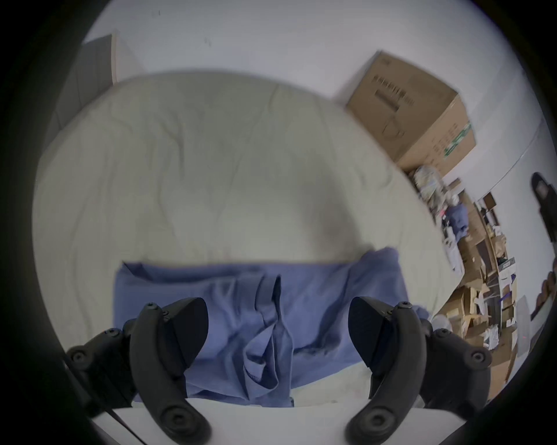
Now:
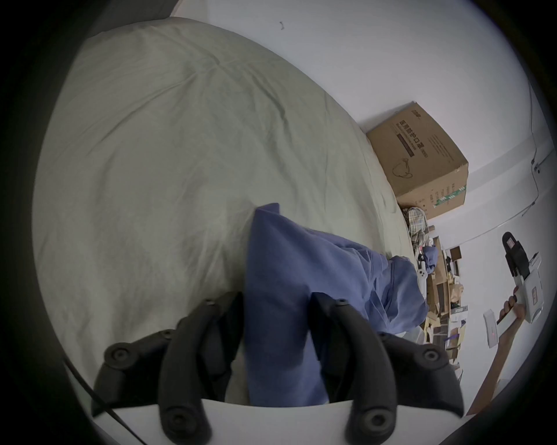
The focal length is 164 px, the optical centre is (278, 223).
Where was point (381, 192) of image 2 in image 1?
[359, 166]
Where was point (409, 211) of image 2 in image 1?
[416, 174]
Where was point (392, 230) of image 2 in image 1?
[378, 209]
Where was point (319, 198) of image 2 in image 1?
[206, 223]
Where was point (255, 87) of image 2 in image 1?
[160, 137]
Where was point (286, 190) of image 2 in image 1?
[164, 232]
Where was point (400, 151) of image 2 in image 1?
[385, 111]
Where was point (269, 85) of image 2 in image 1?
[179, 122]
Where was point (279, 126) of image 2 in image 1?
[172, 168]
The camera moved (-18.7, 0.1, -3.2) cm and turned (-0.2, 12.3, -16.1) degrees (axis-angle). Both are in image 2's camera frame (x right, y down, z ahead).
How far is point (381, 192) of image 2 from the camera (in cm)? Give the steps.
Match in image 1: (359, 166)
Lens distortion: too large to triangulate
Depth by eye ~ 50.1 cm
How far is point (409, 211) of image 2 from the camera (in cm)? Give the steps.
Match in image 1: (416, 174)
Lens distortion: too large to triangulate
Depth by eye ~ 72.4 cm
